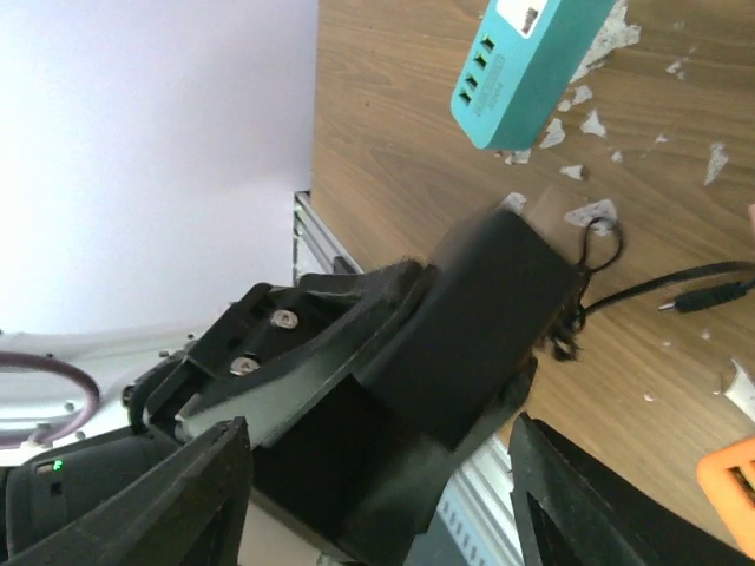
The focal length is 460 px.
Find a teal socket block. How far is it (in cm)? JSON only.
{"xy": [531, 46], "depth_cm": 21.6}
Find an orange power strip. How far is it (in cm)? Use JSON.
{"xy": [724, 471], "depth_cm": 15.5}
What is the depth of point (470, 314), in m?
0.092
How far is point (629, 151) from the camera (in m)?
0.209
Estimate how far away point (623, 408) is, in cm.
22.7
